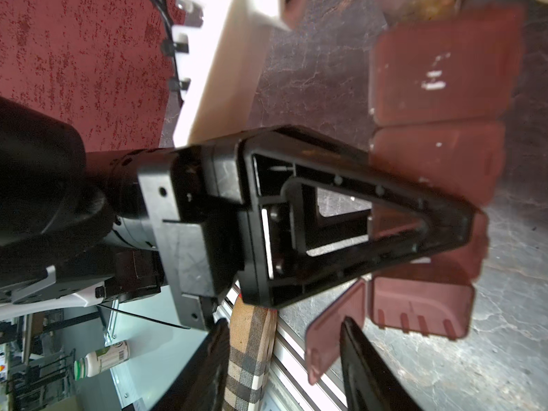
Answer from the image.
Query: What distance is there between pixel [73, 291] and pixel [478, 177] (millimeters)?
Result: About 231 mm.
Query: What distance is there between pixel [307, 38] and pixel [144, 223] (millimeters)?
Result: About 287 mm.
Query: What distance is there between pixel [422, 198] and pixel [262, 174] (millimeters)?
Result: About 55 mm.
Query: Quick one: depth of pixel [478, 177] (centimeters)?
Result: I'd say 7.5 cm.
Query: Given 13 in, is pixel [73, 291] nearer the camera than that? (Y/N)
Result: Y
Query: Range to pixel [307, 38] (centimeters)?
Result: Around 28.7 cm.
